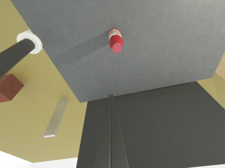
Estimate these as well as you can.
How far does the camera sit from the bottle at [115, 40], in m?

Approximately 0.357 metres.

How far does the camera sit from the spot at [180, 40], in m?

Approximately 0.493 metres.

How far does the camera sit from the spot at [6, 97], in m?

Approximately 1.511 metres.

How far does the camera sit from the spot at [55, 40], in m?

Approximately 0.472 metres.

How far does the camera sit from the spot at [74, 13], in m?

Approximately 0.410 metres.

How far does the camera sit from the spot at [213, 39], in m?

Approximately 0.498 metres.

